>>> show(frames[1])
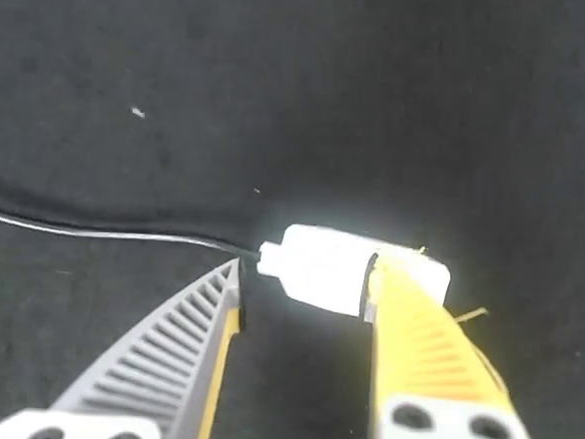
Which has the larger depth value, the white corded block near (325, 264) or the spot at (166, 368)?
white corded block near (325, 264)
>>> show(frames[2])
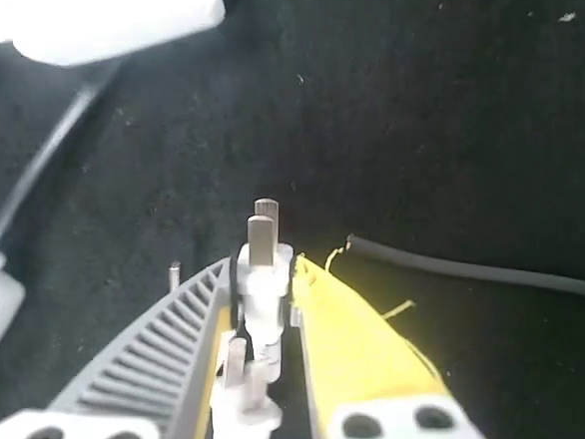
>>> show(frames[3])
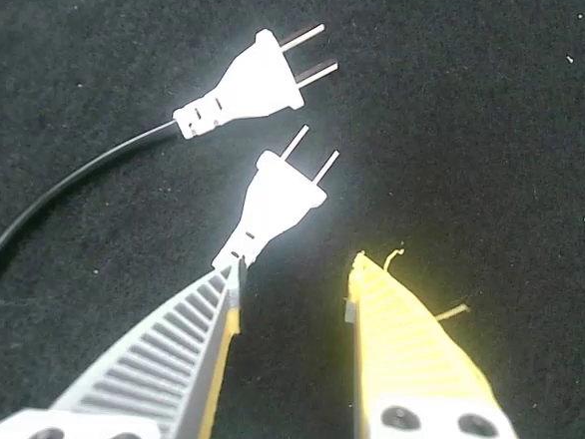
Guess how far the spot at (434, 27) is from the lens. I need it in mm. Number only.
174
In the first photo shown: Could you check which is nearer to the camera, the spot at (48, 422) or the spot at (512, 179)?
spot at (48, 422)
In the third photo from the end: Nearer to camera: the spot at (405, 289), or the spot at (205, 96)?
spot at (405, 289)
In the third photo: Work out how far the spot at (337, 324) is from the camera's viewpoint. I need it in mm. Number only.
154
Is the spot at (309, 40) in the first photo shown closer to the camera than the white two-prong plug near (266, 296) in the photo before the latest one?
No.
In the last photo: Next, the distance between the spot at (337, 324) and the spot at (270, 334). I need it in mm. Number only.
23
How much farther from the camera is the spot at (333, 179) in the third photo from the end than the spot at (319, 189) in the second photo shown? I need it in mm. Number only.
34
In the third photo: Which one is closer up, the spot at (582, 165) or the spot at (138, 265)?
spot at (138, 265)
